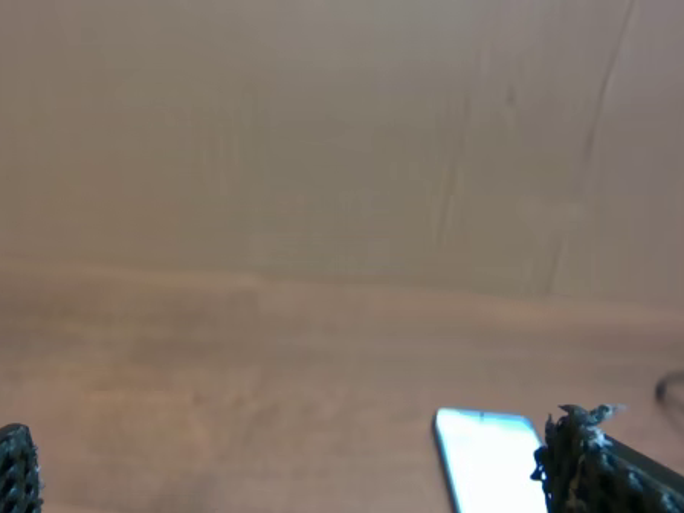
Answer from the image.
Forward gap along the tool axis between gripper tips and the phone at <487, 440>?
Around 20.7 cm forward.
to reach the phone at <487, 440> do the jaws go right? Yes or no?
Yes.
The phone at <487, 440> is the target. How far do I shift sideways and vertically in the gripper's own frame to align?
Go 15.7 cm right and 20.1 cm down.
